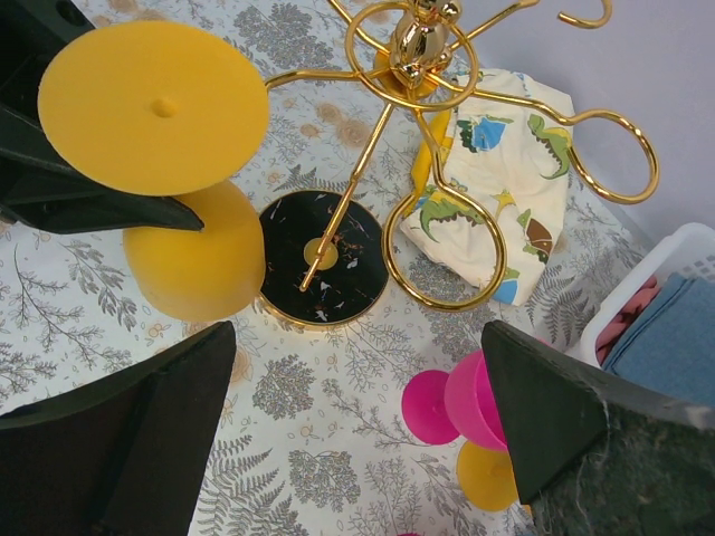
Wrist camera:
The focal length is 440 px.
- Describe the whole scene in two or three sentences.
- A dark gripper holds a yellow goblet-like item beside a shiny gold stand with looped arms. The stand sits on a surface with a pale floral and leaf pattern, with a printed cloth and more pink and yellow items nearby. A white basket holding folded fabric is at the right edge.
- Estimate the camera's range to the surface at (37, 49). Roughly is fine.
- around 7 inches
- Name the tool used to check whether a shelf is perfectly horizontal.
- A spirit level
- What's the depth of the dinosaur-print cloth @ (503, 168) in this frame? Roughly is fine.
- around 20 inches
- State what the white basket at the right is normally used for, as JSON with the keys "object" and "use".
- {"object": "white basket", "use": "holding and storing items"}
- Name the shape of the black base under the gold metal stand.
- Round, like a disc
